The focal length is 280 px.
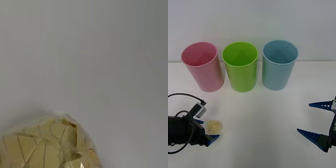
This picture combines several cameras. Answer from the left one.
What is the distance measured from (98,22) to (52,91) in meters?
0.064

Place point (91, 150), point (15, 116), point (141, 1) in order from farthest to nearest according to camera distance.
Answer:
point (141, 1) → point (15, 116) → point (91, 150)

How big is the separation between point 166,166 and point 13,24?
6.00 inches

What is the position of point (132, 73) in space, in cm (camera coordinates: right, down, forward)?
(3.6, -0.7, 21.6)

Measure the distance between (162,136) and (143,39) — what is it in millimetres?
76

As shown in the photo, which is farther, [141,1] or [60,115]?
[141,1]

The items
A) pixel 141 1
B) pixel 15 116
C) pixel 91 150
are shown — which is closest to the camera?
pixel 91 150

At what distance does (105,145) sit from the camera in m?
0.197

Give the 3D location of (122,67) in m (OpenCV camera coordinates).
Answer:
(0.029, -0.012, 0.215)

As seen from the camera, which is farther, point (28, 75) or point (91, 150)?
point (28, 75)

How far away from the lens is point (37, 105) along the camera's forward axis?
0.194 m

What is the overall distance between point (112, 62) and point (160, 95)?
0.044 metres

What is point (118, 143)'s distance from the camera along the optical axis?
0.199m

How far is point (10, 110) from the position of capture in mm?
189

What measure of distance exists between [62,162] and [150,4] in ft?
0.522

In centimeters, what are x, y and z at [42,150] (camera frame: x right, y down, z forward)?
(-2.0, 3.1, 12.9)

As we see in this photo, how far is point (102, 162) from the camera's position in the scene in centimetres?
19.3

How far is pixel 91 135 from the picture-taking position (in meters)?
0.196

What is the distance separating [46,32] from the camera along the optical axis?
21.1 centimetres

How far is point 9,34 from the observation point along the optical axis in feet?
0.672

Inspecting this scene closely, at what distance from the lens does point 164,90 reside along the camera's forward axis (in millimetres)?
217
